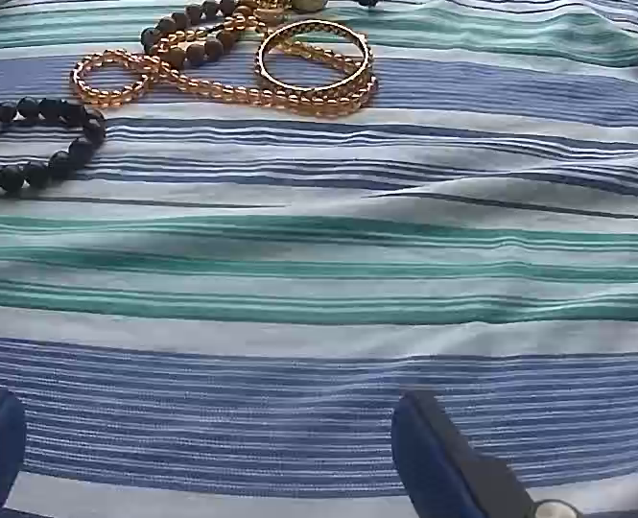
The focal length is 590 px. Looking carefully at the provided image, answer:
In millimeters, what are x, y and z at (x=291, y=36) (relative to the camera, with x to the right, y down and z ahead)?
(-14, -138, 350)

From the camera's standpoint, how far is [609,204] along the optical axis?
0.273 m

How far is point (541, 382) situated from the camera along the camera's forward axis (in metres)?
0.210

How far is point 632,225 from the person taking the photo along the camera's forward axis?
26.4 cm

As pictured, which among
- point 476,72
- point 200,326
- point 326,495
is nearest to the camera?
point 326,495

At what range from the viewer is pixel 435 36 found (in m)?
0.361

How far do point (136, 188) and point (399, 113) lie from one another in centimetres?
14.1

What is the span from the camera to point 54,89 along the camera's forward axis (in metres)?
0.308

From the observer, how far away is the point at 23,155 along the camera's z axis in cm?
27.0

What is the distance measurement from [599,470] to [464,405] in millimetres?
58

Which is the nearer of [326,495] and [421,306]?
[326,495]

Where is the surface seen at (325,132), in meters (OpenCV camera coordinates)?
(0.004, -0.063, 0.291)

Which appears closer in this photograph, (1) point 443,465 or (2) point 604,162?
(1) point 443,465

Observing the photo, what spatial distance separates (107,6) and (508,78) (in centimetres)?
27.7

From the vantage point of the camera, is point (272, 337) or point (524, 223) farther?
point (524, 223)

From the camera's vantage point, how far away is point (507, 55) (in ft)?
1.153

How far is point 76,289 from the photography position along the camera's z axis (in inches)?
8.78

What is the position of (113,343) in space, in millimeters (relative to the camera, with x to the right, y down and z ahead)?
(-76, 32, 209)

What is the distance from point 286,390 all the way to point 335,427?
2.2cm

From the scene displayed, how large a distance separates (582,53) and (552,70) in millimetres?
42

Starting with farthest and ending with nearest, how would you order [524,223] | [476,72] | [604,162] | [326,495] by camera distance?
[476,72] → [604,162] → [524,223] → [326,495]

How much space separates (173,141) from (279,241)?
0.275 feet

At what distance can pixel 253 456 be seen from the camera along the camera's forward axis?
0.187 meters
